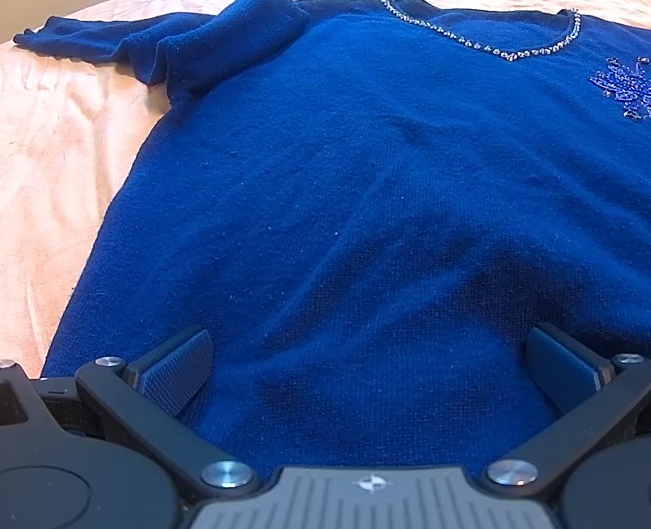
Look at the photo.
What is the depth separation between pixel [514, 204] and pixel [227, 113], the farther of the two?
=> 0.071 m
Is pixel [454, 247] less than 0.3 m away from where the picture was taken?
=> yep
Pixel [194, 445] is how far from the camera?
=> 0.074 m
